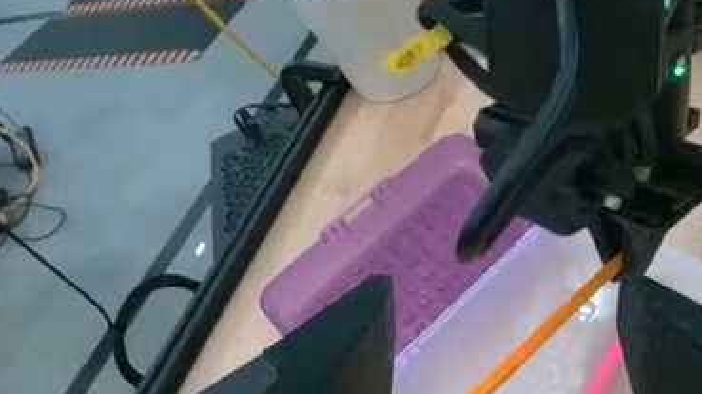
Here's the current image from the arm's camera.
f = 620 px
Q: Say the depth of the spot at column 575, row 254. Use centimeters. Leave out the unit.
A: 41.8
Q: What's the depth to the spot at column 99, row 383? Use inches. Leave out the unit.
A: 71.5
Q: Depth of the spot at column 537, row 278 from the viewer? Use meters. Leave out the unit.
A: 0.415
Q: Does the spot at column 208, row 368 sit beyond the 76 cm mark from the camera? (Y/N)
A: N
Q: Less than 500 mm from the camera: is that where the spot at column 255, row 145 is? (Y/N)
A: N
